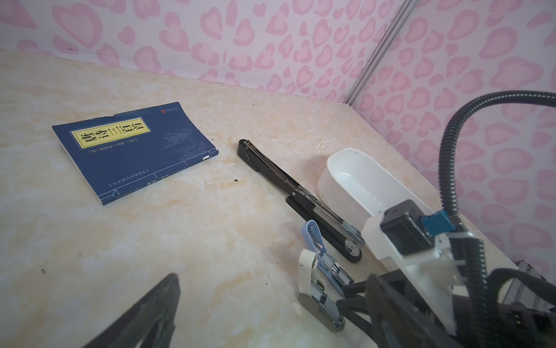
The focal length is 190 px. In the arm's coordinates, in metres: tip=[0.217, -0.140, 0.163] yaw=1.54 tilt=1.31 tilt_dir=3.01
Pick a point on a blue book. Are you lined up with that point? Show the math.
Blue book: pixel (126, 150)
Going straight down, the gripper lands at: (213, 344)
Error right in the picture ≈ -0.171 m
Error up in the picture ≈ 0.202 m
Picture right, in the arm's axes = (cos(yaw), sin(yaw)) = (cos(1.54), sin(1.54)) = (0.031, 1.000)
Picture up, in the arm's axes = (-sin(yaw), cos(yaw)) = (-1.000, 0.031)
Move = error right * picture right + error up * picture up = -0.171 * (0.031, 1.000) + 0.202 * (-1.000, 0.031) = (-0.207, -0.165) m
New position = tip + move = (0.217, -0.140) + (-0.207, -0.165) = (0.010, -0.305) m
Length of the move = sqrt((-0.207)^2 + (-0.165)^2) = 0.265 m
Lined up (within 0.02 m)? 0.265 >= 0.02, so no
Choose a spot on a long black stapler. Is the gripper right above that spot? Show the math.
Long black stapler: pixel (340, 233)
Going straight down, the gripper lands at: (213, 344)
Error right in the picture ≈ 0.191 m
Error up in the picture ≈ 0.147 m
Picture right, in the arm's axes = (cos(yaw), sin(yaw)) = (cos(1.54), sin(1.54)) = (0.031, 1.000)
Picture up, in the arm's axes = (-sin(yaw), cos(yaw)) = (-1.000, 0.031)
Move = error right * picture right + error up * picture up = 0.191 * (0.031, 1.000) + 0.147 * (-1.000, 0.031) = (-0.141, 0.196) m
New position = tip + move = (0.217, -0.140) + (-0.141, 0.196) = (0.076, 0.056) m
Length of the move = sqrt((-0.141)^2 + 0.196^2) = 0.241 m
Lined up (within 0.02 m)? 0.241 >= 0.02, so no
